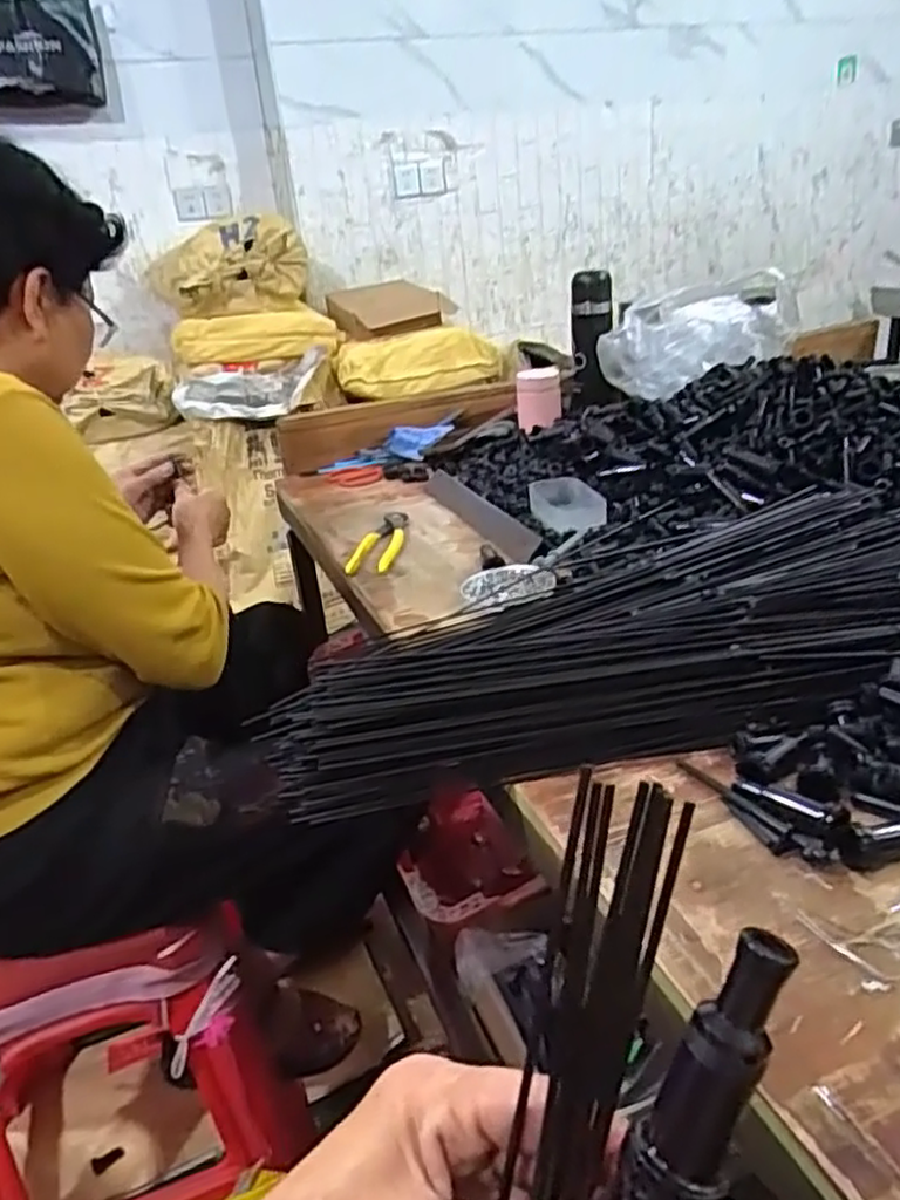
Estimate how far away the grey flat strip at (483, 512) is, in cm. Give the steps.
Edges: (427, 481), (533, 555)
Physical size parallel to the image plane ~ 15.8 cm
Size in pixels = sqrt((533 - 427)**2 + (555 - 481)**2) = 129 px
Focal length ~ 830 px
Depth = focal length * physical size / size in pixels = 830 * 15.8 / 129 = 101.7 cm
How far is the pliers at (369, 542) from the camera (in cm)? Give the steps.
Edges: (397, 512), (353, 576)
Physical size parallel to the image plane ~ 9.0 cm
Size in pixels = sqrt((397 - 353)**2 + (576 - 512)**2) = 78 px
Depth = focal length * physical size / size in pixels = 830 * 9.0 / 78 = 95.8 cm
